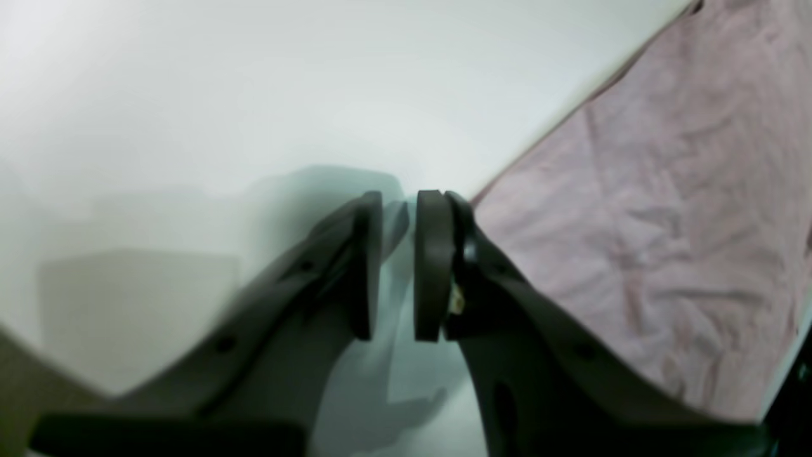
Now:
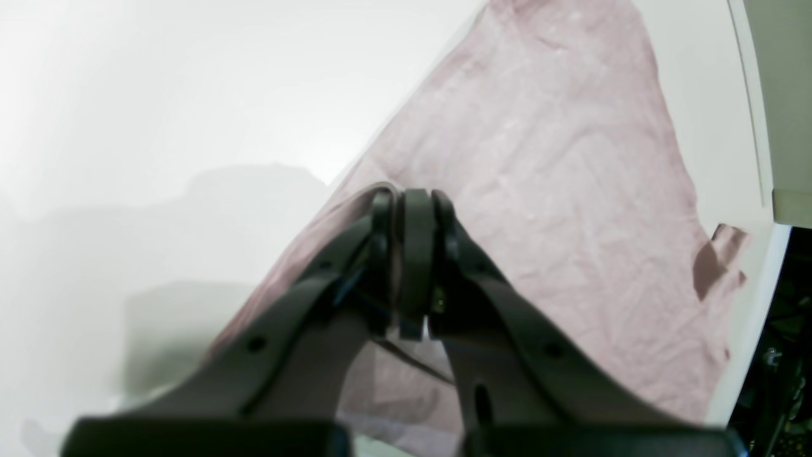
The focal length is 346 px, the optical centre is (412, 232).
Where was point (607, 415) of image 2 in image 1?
on the gripper
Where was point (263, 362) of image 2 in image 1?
on the gripper
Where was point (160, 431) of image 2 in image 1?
on the gripper
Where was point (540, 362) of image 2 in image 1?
on the gripper
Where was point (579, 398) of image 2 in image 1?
on the gripper
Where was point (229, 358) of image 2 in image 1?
on the gripper
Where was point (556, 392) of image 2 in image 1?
on the gripper
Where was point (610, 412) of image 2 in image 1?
on the gripper
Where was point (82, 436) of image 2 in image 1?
on the gripper
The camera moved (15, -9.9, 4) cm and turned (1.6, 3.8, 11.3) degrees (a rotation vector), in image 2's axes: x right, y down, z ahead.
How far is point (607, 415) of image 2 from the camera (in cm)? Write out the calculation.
Same point in image 1: it moves with the camera, so can't triangulate
Depth ≈ 5.1 cm
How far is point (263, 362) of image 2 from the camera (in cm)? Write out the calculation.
Same point in image 1: it moves with the camera, so can't triangulate
Depth ≈ 5.8 cm
